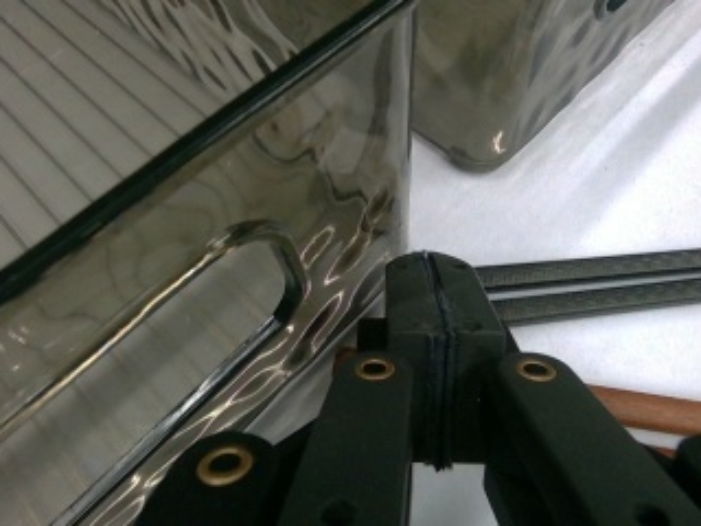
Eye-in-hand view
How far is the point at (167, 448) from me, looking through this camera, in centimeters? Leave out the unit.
8.2
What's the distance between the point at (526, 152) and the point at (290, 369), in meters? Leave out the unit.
0.090
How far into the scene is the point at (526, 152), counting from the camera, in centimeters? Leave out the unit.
13.4
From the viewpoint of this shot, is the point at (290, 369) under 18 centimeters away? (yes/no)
Yes.
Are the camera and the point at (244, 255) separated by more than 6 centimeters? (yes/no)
Yes.
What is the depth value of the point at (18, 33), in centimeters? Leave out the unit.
17.6
